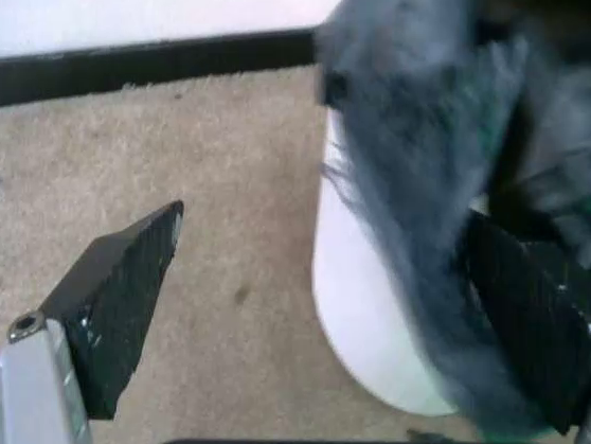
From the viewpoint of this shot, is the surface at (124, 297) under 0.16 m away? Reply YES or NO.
YES
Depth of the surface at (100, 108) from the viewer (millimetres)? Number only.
477
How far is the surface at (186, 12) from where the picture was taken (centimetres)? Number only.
46.0
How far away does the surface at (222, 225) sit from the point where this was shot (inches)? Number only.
16.3
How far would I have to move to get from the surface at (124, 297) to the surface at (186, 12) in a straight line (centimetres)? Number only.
44.9
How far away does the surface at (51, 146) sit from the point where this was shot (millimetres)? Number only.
428
